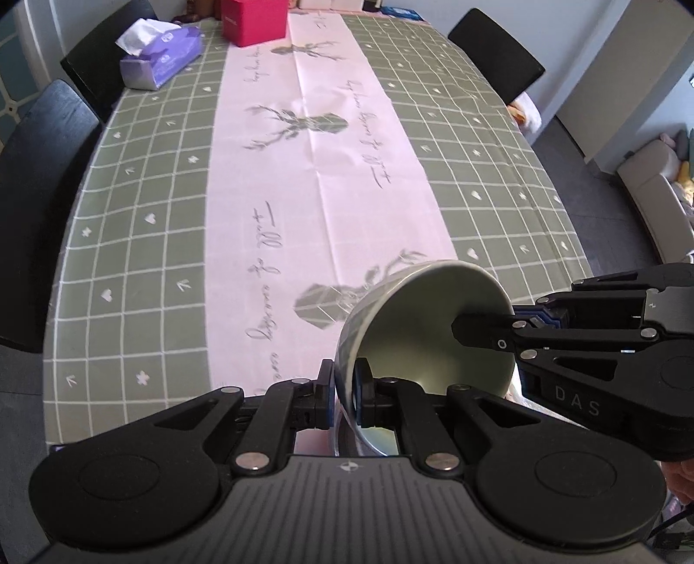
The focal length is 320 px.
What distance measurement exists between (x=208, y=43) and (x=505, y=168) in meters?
0.69

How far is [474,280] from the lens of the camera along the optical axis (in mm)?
148

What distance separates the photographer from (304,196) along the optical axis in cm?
38.7

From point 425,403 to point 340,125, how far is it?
0.46 metres

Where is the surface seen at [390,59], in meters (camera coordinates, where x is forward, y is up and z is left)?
(0.585, 0.514, -0.095)

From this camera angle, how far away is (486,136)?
516 millimetres

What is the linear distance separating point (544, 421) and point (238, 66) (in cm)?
68.6

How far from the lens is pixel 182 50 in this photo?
43.5 cm

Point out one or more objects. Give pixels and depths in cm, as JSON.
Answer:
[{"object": "bowl", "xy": [427, 329], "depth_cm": 16.7}, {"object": "table", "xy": [130, 243], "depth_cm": 32.3}, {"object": "pink runner", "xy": [312, 182], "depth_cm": 39.8}]

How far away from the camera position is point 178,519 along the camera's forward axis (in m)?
0.04

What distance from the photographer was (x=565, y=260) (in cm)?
43.0

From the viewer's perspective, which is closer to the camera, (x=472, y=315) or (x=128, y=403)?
(x=472, y=315)

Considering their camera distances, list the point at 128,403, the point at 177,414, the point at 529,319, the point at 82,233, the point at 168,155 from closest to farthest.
the point at 177,414 → the point at 529,319 → the point at 128,403 → the point at 82,233 → the point at 168,155

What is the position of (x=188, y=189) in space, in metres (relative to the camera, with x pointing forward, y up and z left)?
(0.365, 0.128, 0.203)

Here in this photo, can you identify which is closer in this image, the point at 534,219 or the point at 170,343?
the point at 170,343

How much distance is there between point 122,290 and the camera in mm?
300

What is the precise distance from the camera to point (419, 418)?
8.0cm

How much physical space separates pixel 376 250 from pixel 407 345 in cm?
21.8
